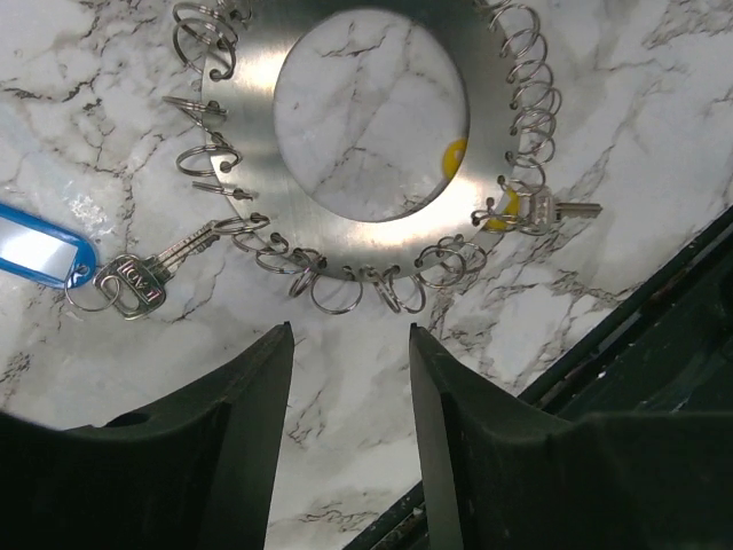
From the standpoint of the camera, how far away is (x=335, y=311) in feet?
0.671

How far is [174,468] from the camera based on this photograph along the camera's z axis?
0.200 feet

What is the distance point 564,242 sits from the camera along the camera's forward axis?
0.235 meters

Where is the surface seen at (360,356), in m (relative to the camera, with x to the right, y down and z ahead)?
(-0.004, 0.036, 0.213)

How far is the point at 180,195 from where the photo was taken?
0.576ft

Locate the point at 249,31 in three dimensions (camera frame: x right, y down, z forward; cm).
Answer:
(-4.6, -9.5, 17.0)

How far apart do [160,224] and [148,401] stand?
7.5 centimetres

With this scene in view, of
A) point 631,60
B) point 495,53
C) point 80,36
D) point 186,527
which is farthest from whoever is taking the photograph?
point 631,60

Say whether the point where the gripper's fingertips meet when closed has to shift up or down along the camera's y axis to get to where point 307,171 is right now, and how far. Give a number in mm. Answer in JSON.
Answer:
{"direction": "up", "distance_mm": 64}

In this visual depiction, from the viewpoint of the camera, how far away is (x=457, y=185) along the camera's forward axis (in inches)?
8.14

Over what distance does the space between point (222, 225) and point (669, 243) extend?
0.809 ft

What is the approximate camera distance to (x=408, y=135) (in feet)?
0.650

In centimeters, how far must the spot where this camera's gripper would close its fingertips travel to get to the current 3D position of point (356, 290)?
5.8

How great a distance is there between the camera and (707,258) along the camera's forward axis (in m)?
0.273

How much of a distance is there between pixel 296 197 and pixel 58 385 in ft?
0.396

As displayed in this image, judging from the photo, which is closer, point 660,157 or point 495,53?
point 495,53

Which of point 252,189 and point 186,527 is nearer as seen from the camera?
point 186,527

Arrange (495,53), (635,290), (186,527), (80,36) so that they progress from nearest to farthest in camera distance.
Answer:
(186,527)
(80,36)
(495,53)
(635,290)

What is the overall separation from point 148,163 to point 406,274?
0.117 metres

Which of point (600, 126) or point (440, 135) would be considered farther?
point (600, 126)

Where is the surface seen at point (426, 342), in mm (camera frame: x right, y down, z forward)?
(16, 18, 130)

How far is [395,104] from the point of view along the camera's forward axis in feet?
0.635

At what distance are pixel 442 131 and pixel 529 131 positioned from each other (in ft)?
0.147

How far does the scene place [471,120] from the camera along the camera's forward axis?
203 mm

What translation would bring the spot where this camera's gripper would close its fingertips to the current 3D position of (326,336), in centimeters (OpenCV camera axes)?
(-1.3, 0.7, 5.7)

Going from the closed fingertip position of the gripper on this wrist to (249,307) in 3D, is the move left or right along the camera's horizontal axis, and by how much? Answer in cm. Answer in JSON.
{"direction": "left", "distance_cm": 4.5}

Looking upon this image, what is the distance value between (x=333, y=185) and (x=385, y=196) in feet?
0.079
